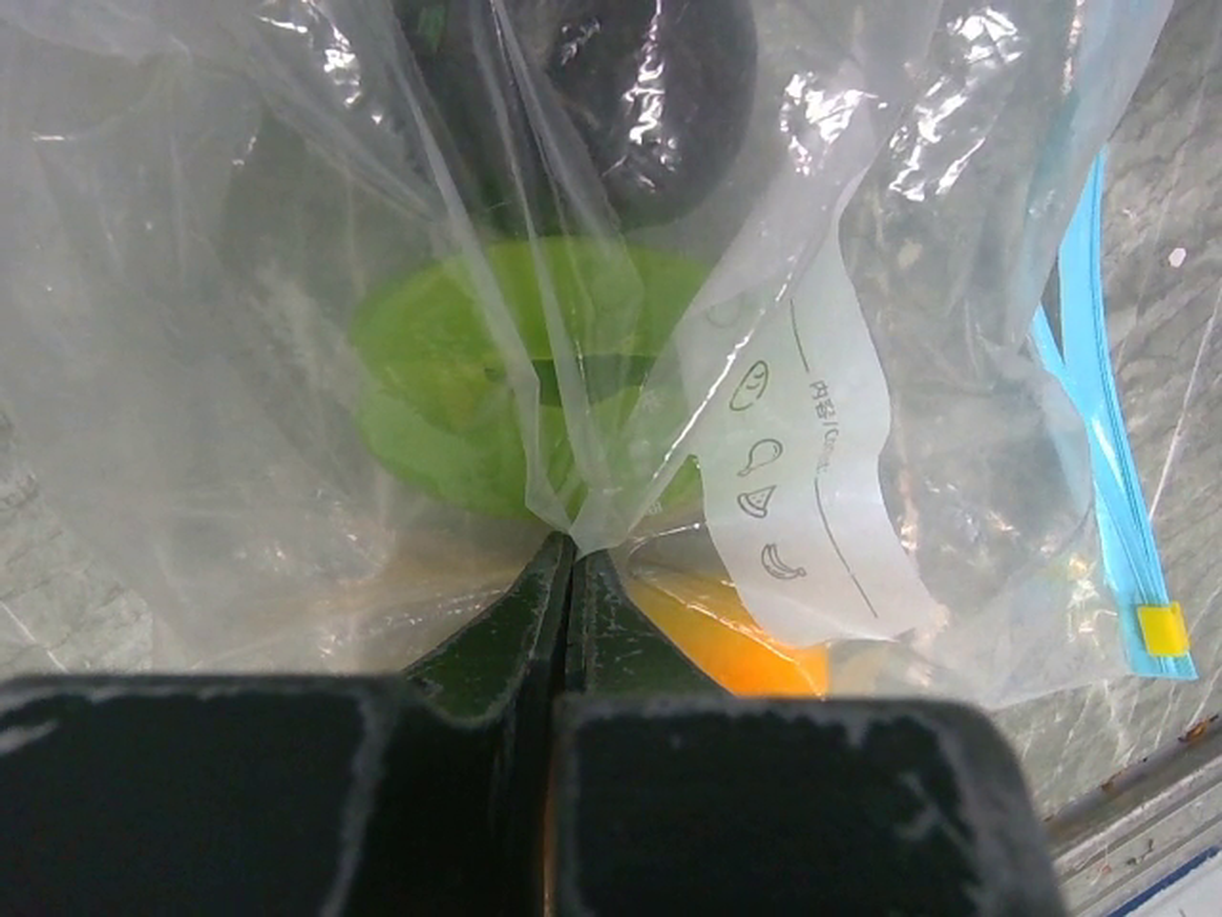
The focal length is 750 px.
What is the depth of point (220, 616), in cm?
16.9
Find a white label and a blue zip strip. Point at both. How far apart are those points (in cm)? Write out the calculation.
White label: at (795, 430), depth ≈ 14.7 cm
Blue zip strip: at (1127, 535), depth ≈ 26.2 cm
Gap in the image plane ≈ 15.0 cm
Depth gap = 26.2 - 14.7 = 11.5 cm
Straight-line distance = √(gap in the image plane² + depth gap²) = √(15.0² + 11.5²) = 18.9 cm
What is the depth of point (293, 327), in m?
0.157
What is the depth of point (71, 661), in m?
0.161
